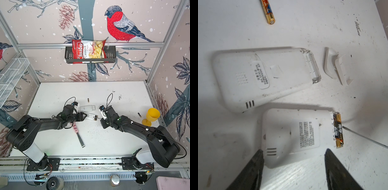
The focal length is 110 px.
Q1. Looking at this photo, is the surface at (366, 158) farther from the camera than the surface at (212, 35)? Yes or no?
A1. Yes

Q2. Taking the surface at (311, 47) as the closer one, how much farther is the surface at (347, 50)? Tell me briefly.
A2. Approximately 0.069m.

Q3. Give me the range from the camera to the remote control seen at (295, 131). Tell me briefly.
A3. Around 0.118m.

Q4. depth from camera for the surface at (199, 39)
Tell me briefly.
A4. Roughly 0.101m.

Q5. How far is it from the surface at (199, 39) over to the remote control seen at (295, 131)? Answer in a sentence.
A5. They're about 0.127m apart.

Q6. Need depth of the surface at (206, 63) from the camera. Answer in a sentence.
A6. The camera is 0.100m from the surface at (206, 63).

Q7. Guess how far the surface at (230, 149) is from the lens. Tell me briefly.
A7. Maybe 0.099m.

